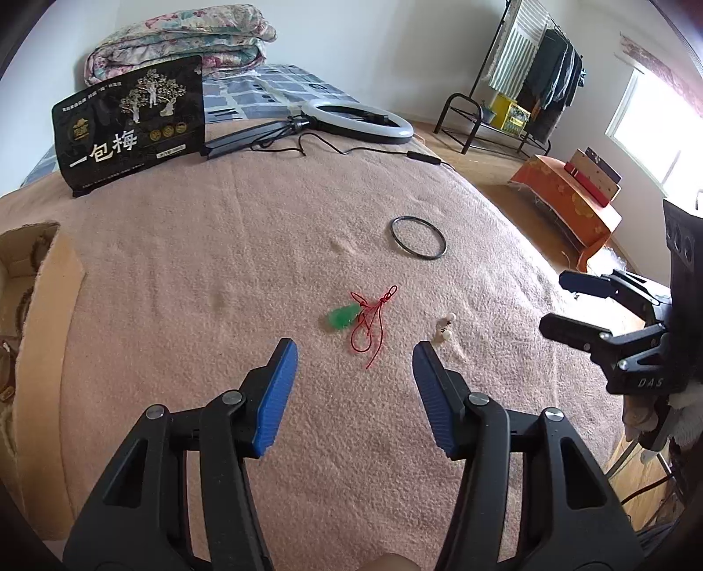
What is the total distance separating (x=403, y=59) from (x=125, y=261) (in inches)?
77.75

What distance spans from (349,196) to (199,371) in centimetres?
26.0

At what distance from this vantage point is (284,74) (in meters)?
0.91

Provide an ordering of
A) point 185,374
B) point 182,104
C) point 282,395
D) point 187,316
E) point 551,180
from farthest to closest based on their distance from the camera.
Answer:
point 551,180 → point 182,104 → point 187,316 → point 185,374 → point 282,395

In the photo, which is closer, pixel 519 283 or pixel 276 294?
pixel 276 294

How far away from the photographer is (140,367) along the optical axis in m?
0.14

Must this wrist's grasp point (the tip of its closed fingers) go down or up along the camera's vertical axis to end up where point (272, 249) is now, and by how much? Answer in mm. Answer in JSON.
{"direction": "up", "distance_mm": 60}

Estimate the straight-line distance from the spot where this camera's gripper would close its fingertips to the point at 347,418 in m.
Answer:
0.07

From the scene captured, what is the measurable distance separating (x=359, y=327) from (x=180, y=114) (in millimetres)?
364

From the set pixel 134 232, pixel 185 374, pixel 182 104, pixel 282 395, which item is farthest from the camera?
pixel 182 104

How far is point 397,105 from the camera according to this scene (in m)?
1.69

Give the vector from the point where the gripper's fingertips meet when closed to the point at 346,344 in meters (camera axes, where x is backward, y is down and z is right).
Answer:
(-0.071, 0.016, -0.004)

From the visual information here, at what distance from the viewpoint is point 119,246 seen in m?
0.20

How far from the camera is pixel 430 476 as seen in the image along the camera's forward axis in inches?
5.76

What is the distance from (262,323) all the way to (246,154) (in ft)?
0.90

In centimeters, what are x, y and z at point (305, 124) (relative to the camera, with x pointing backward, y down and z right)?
(-43.7, -28.1, -8.7)

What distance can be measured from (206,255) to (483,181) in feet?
5.19

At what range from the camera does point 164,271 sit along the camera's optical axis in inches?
7.76

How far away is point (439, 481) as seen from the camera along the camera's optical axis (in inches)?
5.68

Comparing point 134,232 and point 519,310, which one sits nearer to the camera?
point 134,232

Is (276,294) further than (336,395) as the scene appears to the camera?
Yes

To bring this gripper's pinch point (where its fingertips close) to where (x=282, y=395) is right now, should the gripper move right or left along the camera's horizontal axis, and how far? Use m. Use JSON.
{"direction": "left", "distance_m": 0.025}

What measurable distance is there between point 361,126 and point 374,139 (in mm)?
36

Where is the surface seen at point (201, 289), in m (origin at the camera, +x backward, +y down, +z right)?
(-0.199, 0.010, -0.124)

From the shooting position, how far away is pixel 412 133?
52.0 centimetres

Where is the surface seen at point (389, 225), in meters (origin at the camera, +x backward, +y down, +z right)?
(-0.308, -0.059, 0.043)

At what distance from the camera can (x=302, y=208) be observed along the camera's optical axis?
0.956ft
